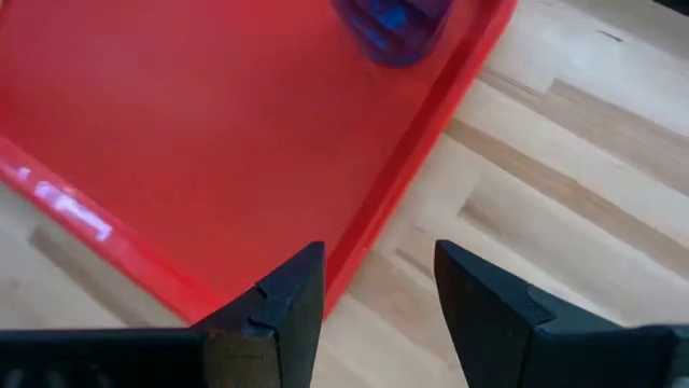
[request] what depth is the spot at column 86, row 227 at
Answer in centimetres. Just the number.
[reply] 28.2
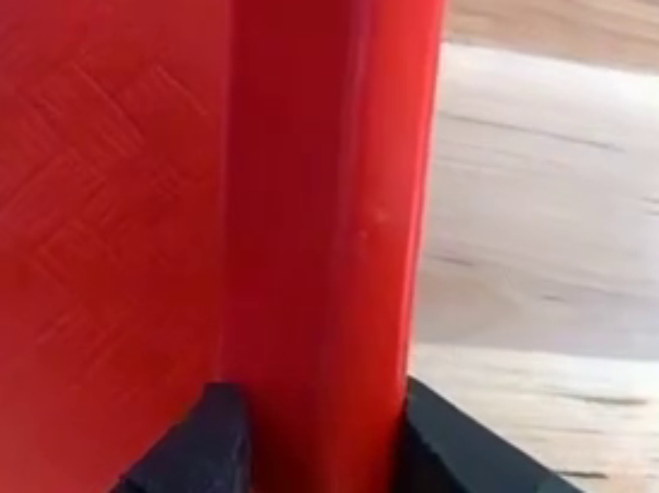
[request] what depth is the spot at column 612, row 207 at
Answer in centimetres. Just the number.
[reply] 12.2
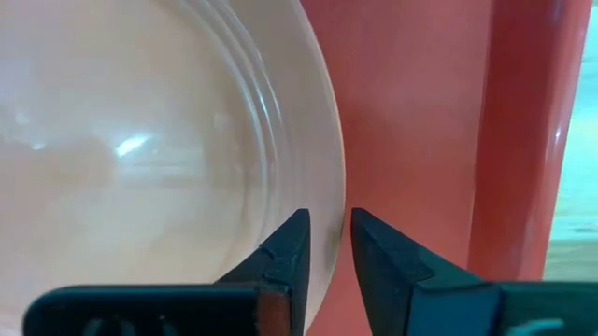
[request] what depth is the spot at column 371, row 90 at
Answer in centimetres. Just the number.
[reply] 13.0
